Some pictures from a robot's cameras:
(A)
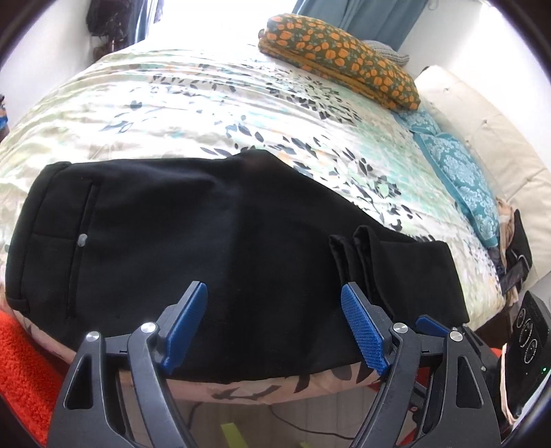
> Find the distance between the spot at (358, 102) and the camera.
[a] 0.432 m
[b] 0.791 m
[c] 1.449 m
[b] 0.791 m
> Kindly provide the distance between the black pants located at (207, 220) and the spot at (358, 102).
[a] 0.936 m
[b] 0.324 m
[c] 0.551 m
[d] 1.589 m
[a] 0.936 m
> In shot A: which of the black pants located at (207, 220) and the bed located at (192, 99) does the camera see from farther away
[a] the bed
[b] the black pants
[a] the bed
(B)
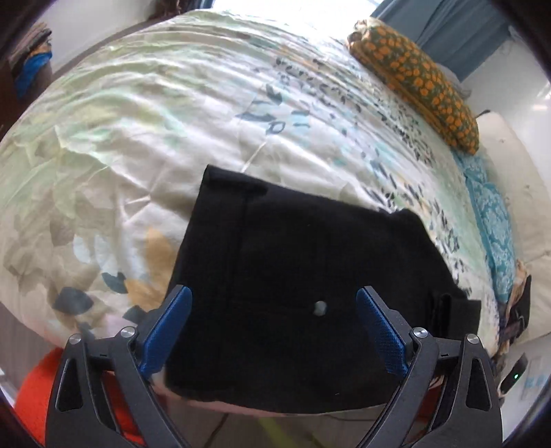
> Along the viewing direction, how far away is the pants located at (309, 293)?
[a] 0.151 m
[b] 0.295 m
[a] 0.151 m
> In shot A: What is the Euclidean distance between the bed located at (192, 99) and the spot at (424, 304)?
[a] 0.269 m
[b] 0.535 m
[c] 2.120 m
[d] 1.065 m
[b] 0.535 m
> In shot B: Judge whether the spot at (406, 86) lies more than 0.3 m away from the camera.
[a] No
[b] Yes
[b] Yes
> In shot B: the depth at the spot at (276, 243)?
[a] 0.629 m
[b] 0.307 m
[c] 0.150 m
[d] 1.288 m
[c] 0.150 m
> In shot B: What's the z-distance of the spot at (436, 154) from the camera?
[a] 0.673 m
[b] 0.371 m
[a] 0.673 m
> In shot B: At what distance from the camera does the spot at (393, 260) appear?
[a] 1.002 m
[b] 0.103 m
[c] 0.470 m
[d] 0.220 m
[d] 0.220 m
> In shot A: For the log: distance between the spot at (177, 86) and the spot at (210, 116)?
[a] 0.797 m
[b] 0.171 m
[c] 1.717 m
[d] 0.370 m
[b] 0.171 m
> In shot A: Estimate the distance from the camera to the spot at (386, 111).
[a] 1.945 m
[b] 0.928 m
[b] 0.928 m
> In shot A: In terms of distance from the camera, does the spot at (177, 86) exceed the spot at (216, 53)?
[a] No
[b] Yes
[a] No
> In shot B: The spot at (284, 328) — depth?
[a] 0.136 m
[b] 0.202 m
[a] 0.136 m
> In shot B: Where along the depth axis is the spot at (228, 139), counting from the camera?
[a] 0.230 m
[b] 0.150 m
[a] 0.230 m
